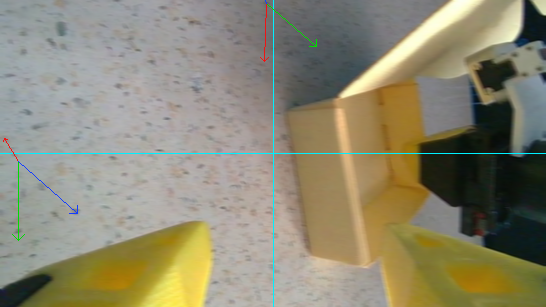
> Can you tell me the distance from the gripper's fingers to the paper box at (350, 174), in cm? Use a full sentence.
The Euclidean distance from the gripper fingertips to the paper box at (350, 174) is 12.1 centimeters.
